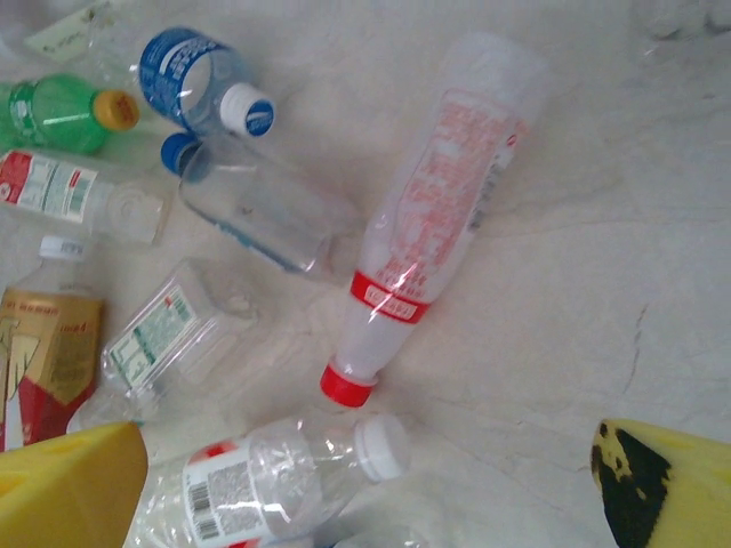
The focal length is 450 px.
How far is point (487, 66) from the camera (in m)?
0.204
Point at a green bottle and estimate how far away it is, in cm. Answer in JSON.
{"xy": [57, 111], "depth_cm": 34.5}
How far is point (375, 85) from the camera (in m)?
0.298
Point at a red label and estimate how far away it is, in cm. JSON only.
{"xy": [369, 291], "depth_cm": 23.4}
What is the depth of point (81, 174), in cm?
31.1
